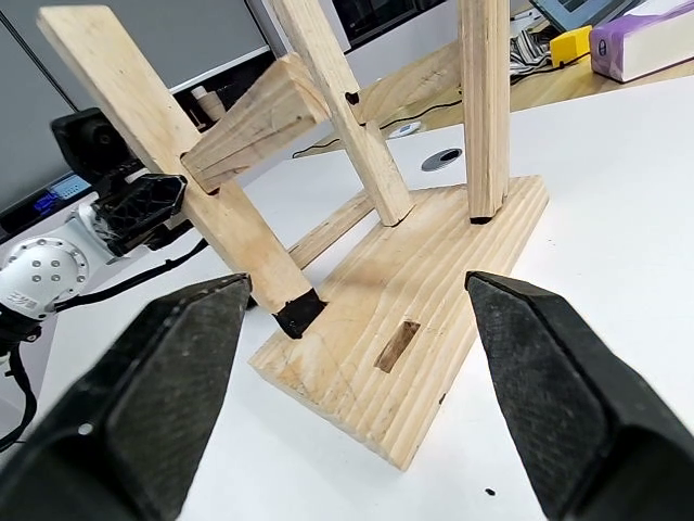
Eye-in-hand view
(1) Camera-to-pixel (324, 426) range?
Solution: The camera is separated from pixel (324, 426) by 20.1 centimetres.
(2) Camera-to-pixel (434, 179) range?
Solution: The camera is separated from pixel (434, 179) by 40.1 centimetres.
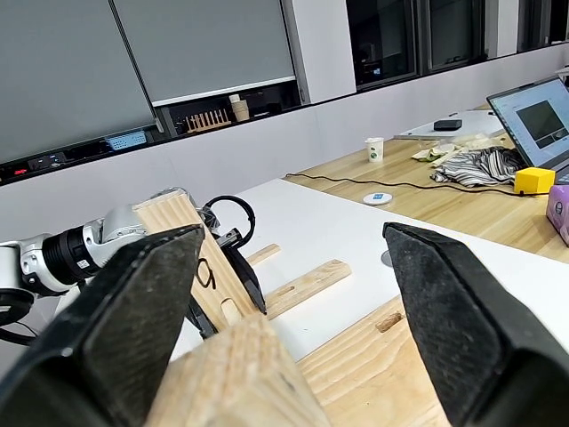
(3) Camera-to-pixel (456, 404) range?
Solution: The camera is separated from pixel (456, 404) by 6.3 centimetres.
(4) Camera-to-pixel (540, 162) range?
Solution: The camera is separated from pixel (540, 162) by 64.0 centimetres.
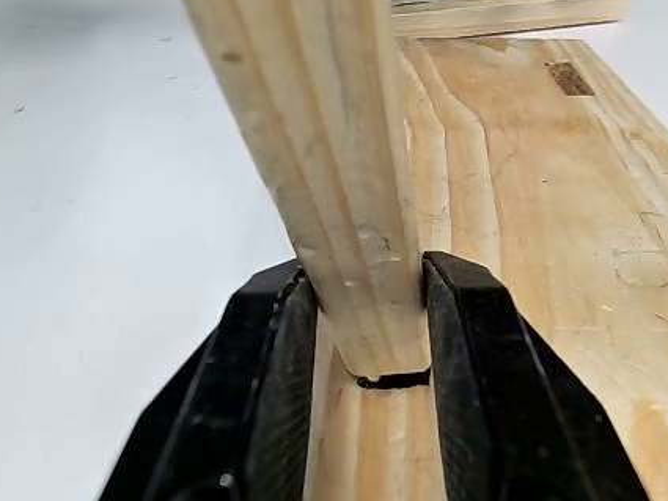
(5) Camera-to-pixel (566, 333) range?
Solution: The camera is separated from pixel (566, 333) by 11.6 centimetres.
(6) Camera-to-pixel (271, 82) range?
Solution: The camera is separated from pixel (271, 82) by 6.1 centimetres.
